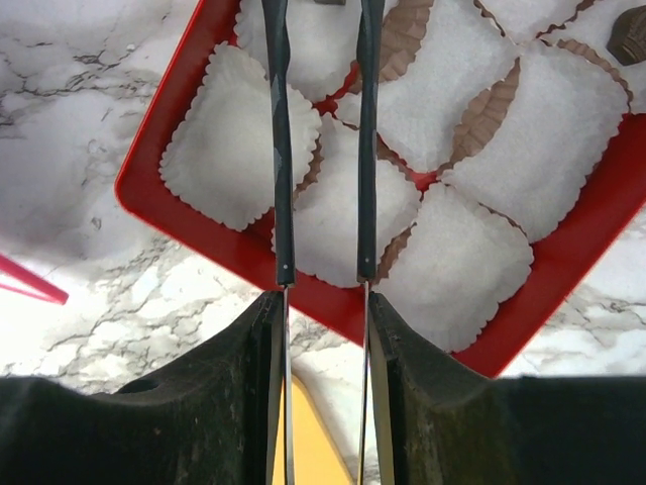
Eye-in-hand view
Question: Taking 500 millimetres as the threshold, is the spot at (x=272, y=232) beyond it from the camera?
Answer: No.

Question: Taking 400 millimetres as the threshold, is the spot at (x=111, y=45) beyond it from the camera?
Answer: No.

Question: Taking 400 millimetres as the threshold, is the spot at (x=585, y=237) beyond it from the camera?
Answer: No.

Question: Taking 40 millimetres as the threshold, is the spot at (x=251, y=360) beyond it from the camera?
Answer: Yes.

Question: Taking 400 millimetres as the threshold, is the spot at (x=103, y=312) beyond it from the camera?
Answer: No.

Question: Taking 300 millimetres as the threshold, is the spot at (x=603, y=33) beyond it from the camera?
Answer: No.

Question: How far does the spot at (x=251, y=360) sit from the spot at (x=31, y=54)?
Answer: 243 millimetres.

